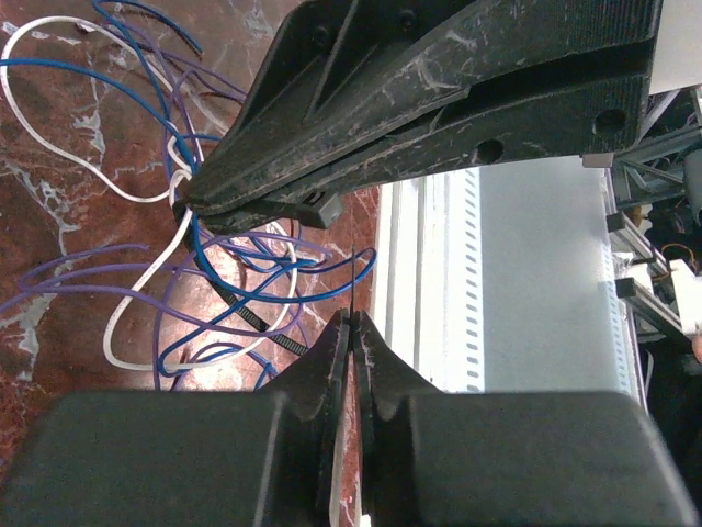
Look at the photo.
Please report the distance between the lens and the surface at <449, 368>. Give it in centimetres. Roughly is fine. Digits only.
32
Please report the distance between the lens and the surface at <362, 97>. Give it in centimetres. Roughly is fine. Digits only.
10
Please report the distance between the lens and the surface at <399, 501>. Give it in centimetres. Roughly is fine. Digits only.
4
